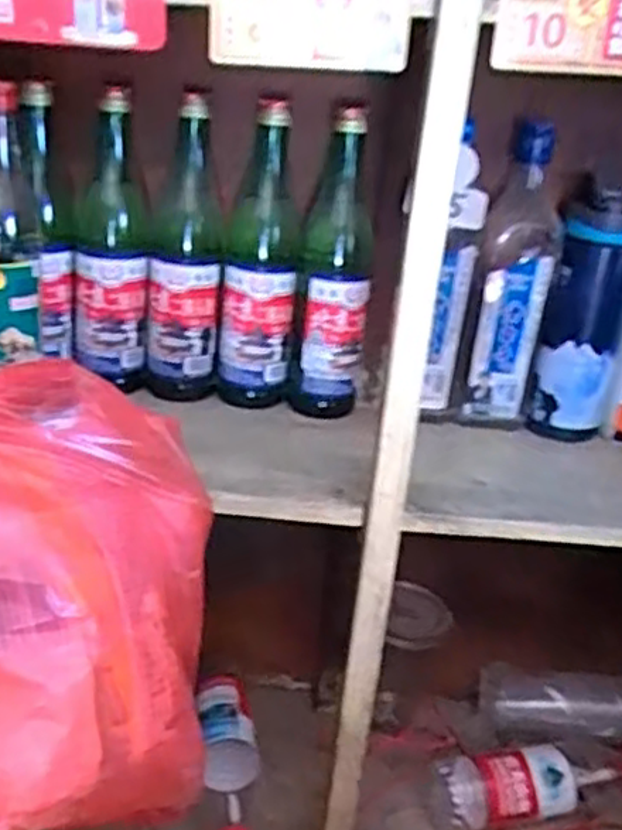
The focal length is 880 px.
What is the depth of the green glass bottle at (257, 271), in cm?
75.9
